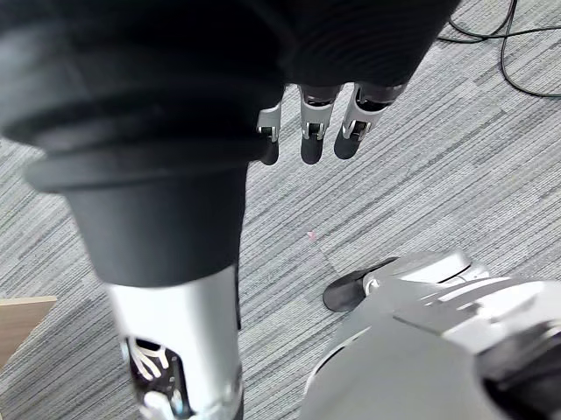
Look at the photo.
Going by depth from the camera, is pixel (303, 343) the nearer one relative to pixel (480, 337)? No
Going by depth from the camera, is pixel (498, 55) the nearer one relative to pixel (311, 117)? No
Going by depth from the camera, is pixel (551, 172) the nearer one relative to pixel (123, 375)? Yes
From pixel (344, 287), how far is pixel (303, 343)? 6.4 inches
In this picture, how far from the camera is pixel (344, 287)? 22.1 inches
